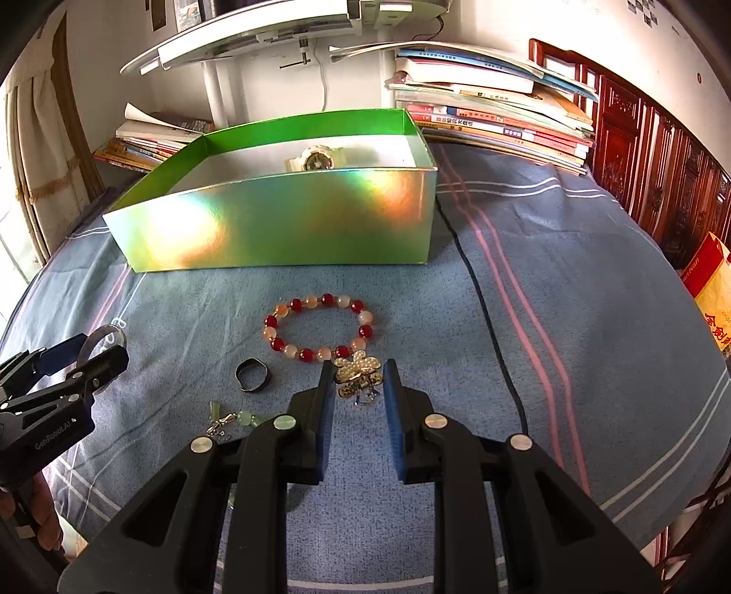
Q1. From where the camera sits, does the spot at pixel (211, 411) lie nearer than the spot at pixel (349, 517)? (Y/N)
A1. N

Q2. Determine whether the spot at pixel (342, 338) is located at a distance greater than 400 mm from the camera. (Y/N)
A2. N

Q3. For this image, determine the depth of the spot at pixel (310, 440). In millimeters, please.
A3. 74

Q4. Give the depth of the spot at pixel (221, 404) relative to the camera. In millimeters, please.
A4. 134

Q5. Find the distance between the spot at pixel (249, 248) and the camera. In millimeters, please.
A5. 191

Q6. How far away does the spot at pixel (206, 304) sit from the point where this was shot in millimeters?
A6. 186

